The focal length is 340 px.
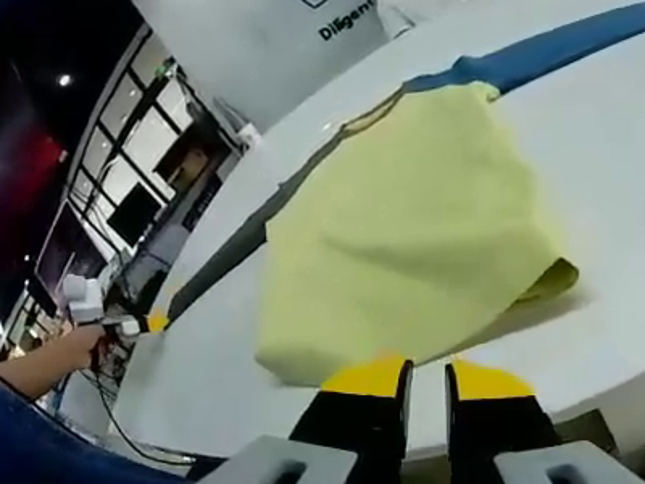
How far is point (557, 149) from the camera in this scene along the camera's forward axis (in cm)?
19.0

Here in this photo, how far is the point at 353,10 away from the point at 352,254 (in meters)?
2.789

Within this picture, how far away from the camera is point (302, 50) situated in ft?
8.546

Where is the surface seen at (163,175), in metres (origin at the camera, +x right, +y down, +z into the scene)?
(-2.087, -0.767, 4.002)

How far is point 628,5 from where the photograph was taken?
21.7 cm

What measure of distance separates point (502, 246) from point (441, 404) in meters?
0.085

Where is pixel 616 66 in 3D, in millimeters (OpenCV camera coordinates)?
(247, -153, 185)

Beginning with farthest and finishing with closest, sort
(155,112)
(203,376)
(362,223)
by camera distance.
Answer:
(155,112) → (203,376) → (362,223)

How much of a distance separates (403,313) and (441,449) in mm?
86

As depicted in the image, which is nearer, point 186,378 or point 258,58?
point 186,378

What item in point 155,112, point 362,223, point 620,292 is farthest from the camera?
point 155,112

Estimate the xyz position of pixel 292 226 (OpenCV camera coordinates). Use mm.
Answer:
(-36, -17, 405)

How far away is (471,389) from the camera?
3.30 inches

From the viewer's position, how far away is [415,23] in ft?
4.489

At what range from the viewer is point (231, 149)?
2.866 metres

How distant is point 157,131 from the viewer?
392.9 cm

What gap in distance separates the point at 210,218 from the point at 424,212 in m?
0.766

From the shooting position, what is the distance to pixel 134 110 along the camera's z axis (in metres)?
3.772

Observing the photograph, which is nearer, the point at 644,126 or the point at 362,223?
the point at 644,126

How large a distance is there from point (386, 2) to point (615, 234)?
67.42 inches

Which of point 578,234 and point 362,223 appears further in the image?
point 362,223

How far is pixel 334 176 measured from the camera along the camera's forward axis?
422 mm

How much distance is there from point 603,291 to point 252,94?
3106 mm
